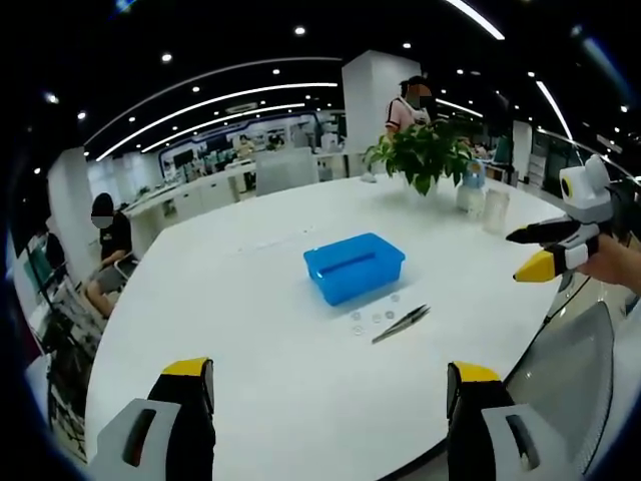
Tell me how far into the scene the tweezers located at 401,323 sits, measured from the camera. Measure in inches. 12.7 inches
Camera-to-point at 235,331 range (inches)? 13.0 inches
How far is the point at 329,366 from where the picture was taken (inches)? 10.7 inches
